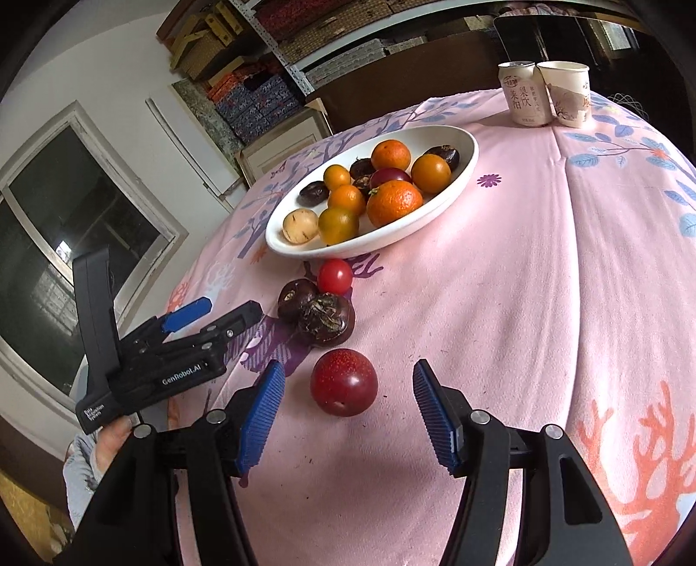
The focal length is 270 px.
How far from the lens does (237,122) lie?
1283 millimetres

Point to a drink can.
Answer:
[524,92]

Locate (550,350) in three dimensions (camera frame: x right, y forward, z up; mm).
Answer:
(105, 110, -28)

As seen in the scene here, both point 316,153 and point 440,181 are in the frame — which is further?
point 316,153

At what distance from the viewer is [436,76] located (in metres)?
0.761

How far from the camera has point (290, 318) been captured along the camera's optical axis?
0.217 metres

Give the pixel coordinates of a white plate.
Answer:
[470, 151]

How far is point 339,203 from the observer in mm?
244

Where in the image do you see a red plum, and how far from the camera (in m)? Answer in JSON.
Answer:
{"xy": [342, 382], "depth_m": 0.131}

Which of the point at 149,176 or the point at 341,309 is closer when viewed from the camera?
the point at 341,309

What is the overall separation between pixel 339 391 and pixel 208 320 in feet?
0.875

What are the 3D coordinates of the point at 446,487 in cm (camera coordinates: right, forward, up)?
(4.5, 9.6, -8.9)

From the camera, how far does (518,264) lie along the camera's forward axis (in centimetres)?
15.1

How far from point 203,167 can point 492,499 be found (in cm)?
167.7

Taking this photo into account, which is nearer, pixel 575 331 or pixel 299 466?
pixel 575 331

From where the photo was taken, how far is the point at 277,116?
1203 millimetres

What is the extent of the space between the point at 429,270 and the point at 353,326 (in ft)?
0.227

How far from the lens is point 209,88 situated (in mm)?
1097

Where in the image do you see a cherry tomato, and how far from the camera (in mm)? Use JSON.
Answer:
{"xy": [334, 275], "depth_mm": 207}

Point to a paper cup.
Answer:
(565, 91)

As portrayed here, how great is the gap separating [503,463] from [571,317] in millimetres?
106

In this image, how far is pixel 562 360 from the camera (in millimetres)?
102
